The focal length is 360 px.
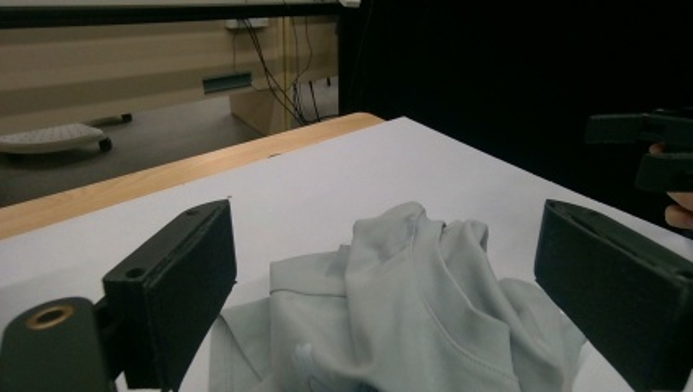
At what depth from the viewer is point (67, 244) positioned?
328mm

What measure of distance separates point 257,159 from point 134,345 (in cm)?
48.1

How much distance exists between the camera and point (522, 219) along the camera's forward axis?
0.407 m

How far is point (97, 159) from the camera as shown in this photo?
5.085 ft

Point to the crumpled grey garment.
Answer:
(393,319)

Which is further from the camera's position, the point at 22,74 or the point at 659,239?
the point at 22,74

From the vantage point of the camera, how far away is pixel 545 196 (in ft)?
1.477

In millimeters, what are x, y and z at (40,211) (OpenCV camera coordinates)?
(-342, 17, 393)

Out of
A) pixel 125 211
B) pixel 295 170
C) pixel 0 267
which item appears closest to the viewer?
pixel 0 267

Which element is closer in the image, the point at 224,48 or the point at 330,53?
the point at 224,48

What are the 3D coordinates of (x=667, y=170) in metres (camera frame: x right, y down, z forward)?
(0.208, -0.017, 0.228)

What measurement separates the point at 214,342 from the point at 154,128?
1.878 meters

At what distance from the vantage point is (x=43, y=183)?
1.380 m

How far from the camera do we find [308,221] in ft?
1.243

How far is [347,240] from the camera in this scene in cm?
35.8

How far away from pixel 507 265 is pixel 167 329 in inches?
13.25

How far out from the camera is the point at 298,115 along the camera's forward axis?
5.637 feet

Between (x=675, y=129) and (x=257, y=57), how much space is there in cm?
142.4
